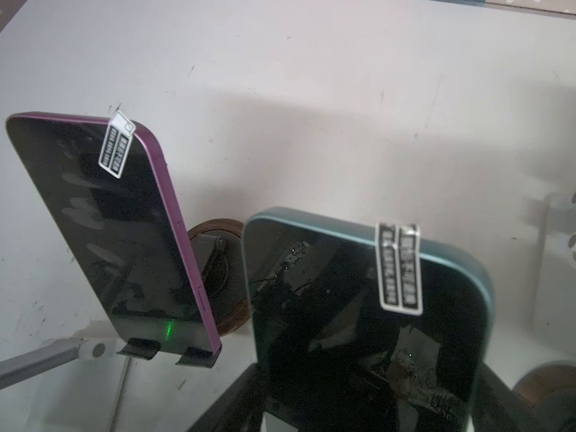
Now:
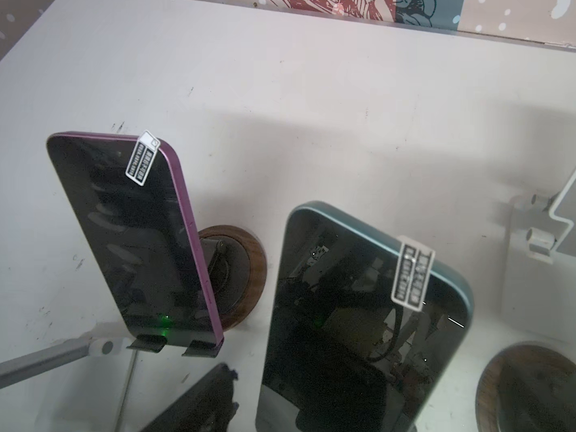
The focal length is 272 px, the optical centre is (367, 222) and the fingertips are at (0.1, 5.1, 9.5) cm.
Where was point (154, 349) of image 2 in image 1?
[146, 356]
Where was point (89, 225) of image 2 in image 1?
[64, 222]
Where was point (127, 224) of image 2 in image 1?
[106, 221]
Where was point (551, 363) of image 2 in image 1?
out of view
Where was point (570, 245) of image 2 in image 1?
out of view
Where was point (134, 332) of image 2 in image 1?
[125, 335]
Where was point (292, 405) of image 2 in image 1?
[289, 426]
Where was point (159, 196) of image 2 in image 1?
[139, 190]
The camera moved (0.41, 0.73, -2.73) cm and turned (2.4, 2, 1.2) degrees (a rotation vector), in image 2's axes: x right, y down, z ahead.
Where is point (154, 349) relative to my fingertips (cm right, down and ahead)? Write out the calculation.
In image 1: (146, 356)
Lens distortion: small
With the camera's turn undone = (146, 356) rotated by (-2.4, -2, -1.2) degrees = (128, 380)
Shift in y = 380 - 349 = 31 px
Pixels from centre = 380 - 222 = 158 px
Depth = (focal length * move down - pixels from centre * move ahead) / shift = (272 * 0.73 - 158 * (-2.73)) / 31 = (198.56 - (-431.34)) / 31 = 629.9 / 31 = 20.3 cm
Right of the camera ~ -16.0 cm
Down from the camera ~ 8.9 cm
Offset = (right, down, depth) - fingertips = (-16.0, 8.9, 20.3) - (0.1, 5.1, 9.5) = (-16.1, 3.8, 10.8) cm
If I closed now, would that point be between the fingertips? no
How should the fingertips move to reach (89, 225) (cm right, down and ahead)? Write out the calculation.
In image 1: (64, 222)
Lens distortion: small
With the camera's turn undone = (64, 222) rotated by (-2.4, -2, -1.2) degrees = (42, 240)
Shift in x = 42 - 89 = -47 px
Pixels from centre = 42 - 367 = -325 px
Depth = (focal length * move right - pixels from centre * move ahead) / shift = (272 * 0.41 - (-325) * (-2.73)) / (-47) = (111.52 - 887.25) / (-47) = -775.73 / (-47) = 16.5 cm
Right of the camera = (x - centre x) * depth / focal length = (89 - 367) * 16.5 / 272 = -16.9 cm
Down from the camera = (y - centre y) * depth / focal length = (225 - 222) * 16.5 / 272 = 0.2 cm
Offset = (right, down, depth) - fingertips = (-16.9, 0.2, 16.5) - (0.1, 5.1, 9.5) = (-17.0, -4.9, 7.0) cm
If I closed now, would that point be between the fingertips? no
